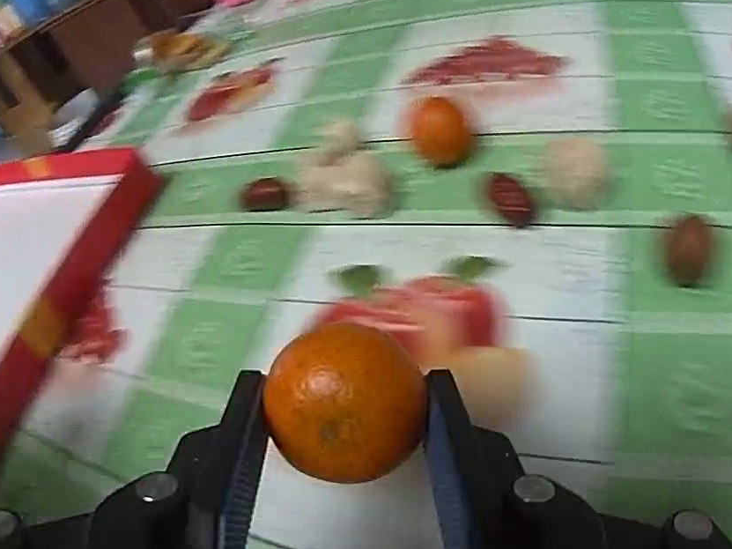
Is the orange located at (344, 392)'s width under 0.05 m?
Yep.

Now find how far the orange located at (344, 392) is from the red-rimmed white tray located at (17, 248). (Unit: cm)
34.5 cm.

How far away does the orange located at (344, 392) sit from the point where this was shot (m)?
0.102 m.

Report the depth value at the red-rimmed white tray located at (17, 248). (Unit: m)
0.349 m.

